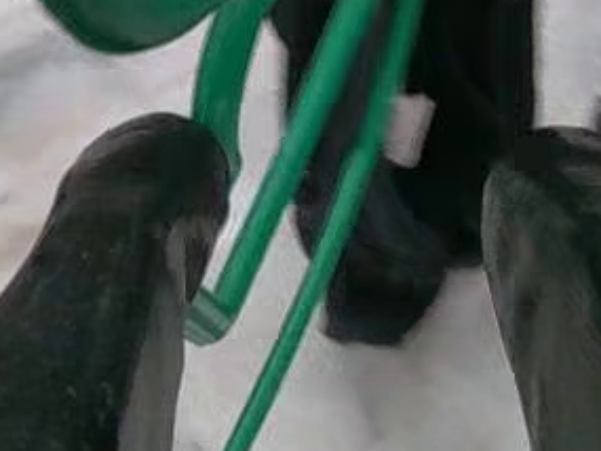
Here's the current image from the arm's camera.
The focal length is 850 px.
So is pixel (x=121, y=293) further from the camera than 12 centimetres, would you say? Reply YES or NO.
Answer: NO
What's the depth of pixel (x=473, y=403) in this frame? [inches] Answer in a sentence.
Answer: Pixel (x=473, y=403) is at a depth of 30.9 inches.
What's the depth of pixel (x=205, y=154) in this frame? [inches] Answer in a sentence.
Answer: Pixel (x=205, y=154) is at a depth of 3.6 inches.
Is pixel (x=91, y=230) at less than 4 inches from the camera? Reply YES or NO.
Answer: YES
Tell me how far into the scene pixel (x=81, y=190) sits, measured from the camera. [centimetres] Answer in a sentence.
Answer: The camera is separated from pixel (x=81, y=190) by 8.1 centimetres.
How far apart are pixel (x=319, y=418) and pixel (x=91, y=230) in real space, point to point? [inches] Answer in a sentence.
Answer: The distance separating pixel (x=319, y=418) and pixel (x=91, y=230) is roughly 29.4 inches.
